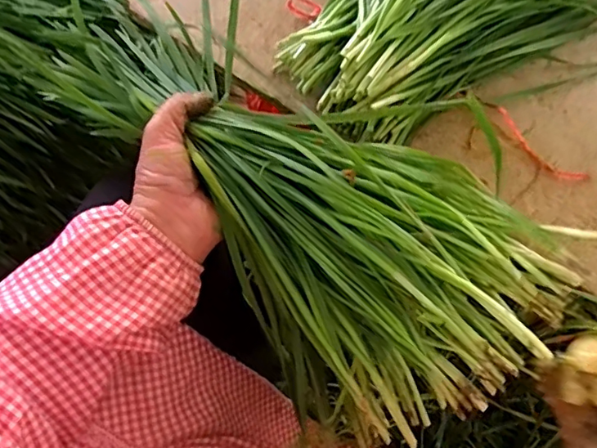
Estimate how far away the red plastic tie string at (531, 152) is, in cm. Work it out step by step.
Edge pixels: (494, 108), (585, 180)
Physical size ≈ 10.4 cm
Size in the image = √((585 − 494)² + (180 − 108)²) = 116 px
Focal length ≈ 530 px
Distance from the camera = focal length × physical size ÷ size in the image = 530 × 10.4 ÷ 116 = 47.5 cm
